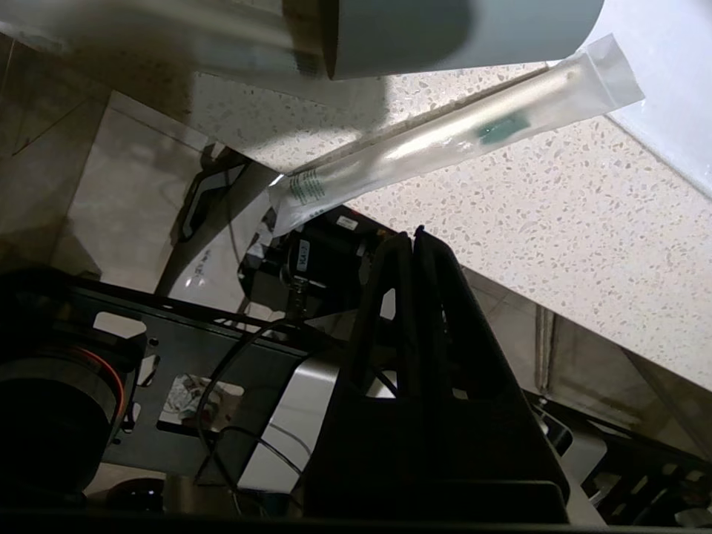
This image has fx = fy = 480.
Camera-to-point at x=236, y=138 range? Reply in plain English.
The depth is 27.1 cm.
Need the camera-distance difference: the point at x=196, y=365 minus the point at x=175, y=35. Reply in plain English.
Approximately 15.2 cm.
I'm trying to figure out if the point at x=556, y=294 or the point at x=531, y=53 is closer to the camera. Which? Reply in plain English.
the point at x=531, y=53
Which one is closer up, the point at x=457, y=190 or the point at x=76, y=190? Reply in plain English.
That would be the point at x=457, y=190.
